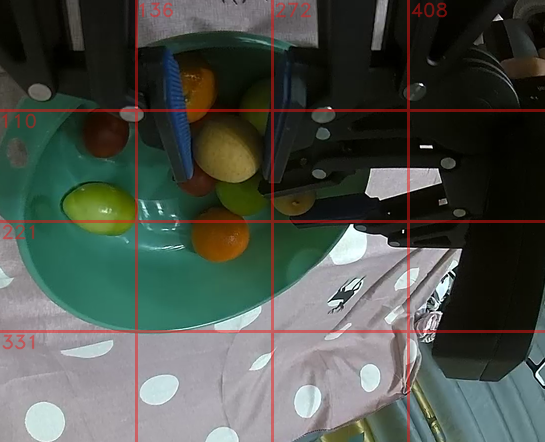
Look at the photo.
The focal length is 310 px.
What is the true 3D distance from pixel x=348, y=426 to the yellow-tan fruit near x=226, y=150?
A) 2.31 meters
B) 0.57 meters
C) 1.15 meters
C

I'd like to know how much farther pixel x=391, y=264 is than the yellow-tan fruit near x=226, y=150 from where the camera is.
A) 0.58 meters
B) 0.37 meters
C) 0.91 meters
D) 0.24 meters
B

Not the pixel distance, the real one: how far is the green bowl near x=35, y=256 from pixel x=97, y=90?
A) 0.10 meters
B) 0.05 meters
A

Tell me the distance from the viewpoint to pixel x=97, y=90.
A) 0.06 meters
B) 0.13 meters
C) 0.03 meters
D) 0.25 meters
A

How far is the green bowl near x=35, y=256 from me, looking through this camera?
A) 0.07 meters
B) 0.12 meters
B

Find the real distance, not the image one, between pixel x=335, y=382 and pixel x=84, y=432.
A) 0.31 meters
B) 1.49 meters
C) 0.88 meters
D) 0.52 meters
D

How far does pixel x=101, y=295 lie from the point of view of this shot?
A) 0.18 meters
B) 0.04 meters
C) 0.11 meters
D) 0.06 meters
A

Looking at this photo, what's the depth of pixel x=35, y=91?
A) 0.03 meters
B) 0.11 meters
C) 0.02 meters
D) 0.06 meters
D

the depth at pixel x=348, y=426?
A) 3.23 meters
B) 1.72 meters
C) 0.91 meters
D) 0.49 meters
C

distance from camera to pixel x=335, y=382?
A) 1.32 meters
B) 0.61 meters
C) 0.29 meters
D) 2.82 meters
B

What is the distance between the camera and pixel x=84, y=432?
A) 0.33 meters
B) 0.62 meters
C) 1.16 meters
A

